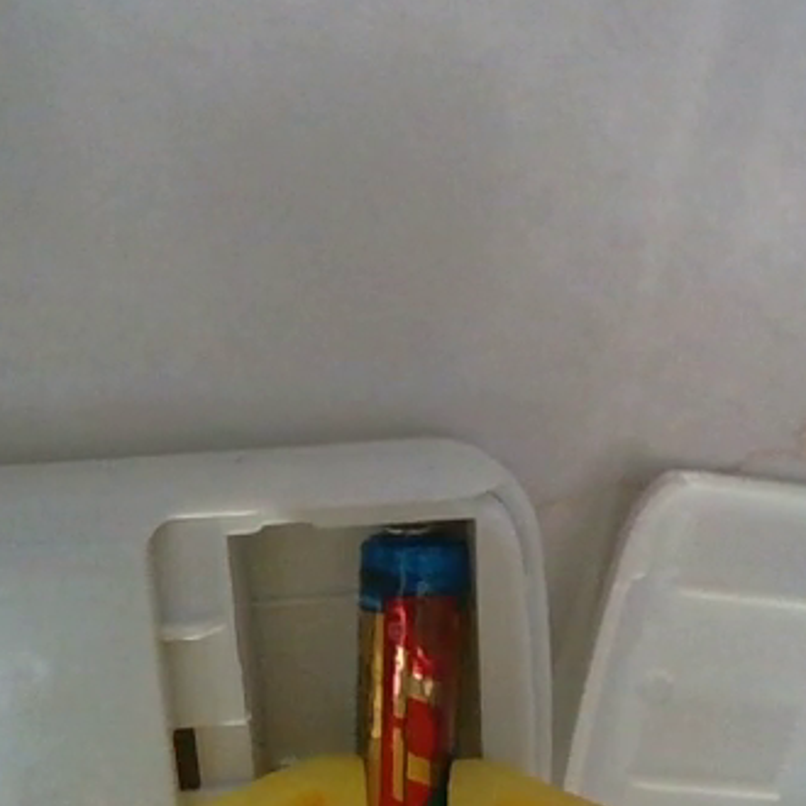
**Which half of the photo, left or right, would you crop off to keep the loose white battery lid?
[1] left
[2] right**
[1]

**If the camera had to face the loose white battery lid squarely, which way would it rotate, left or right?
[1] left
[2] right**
[2]

